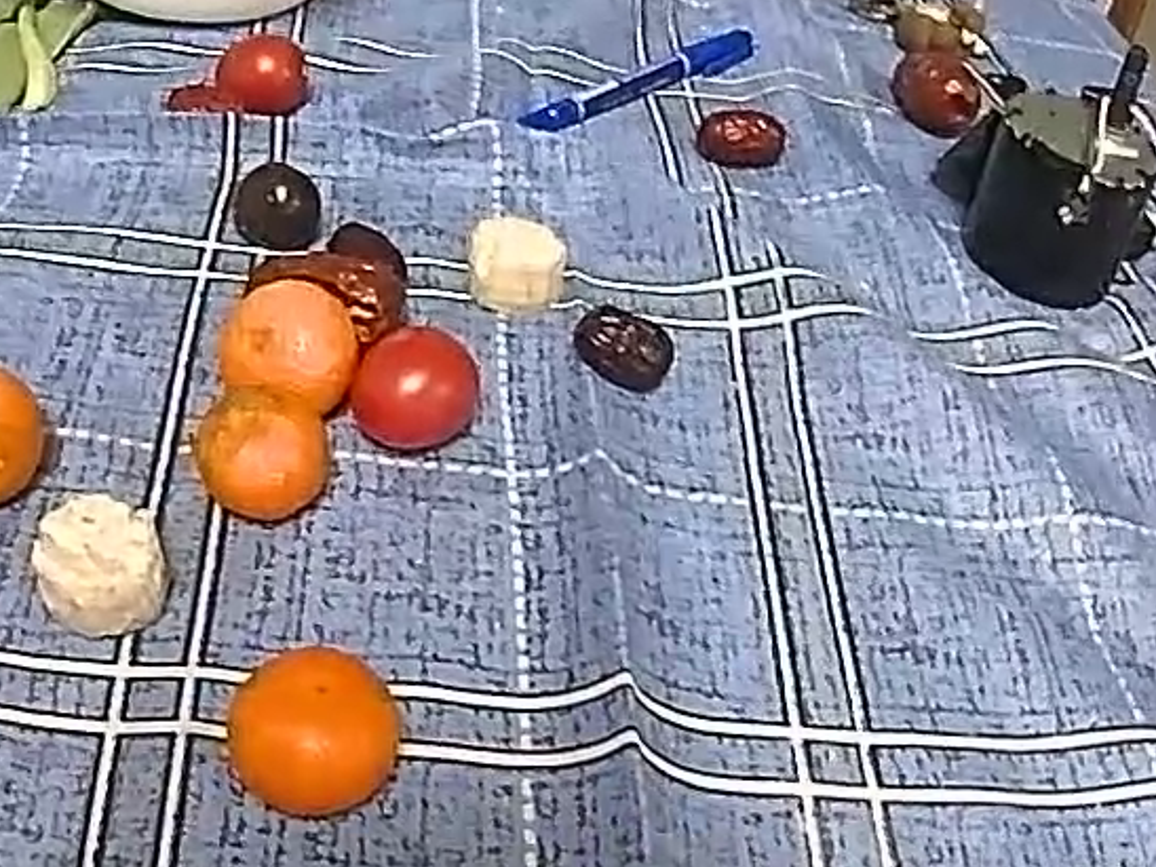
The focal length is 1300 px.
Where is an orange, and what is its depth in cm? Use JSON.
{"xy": [315, 739], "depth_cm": 23.9}
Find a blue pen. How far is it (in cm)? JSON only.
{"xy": [714, 53], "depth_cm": 48.9}
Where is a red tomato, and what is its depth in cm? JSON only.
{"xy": [420, 387], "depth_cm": 31.3}
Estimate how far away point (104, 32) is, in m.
0.469
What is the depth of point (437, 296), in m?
0.373
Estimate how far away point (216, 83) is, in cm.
42.6
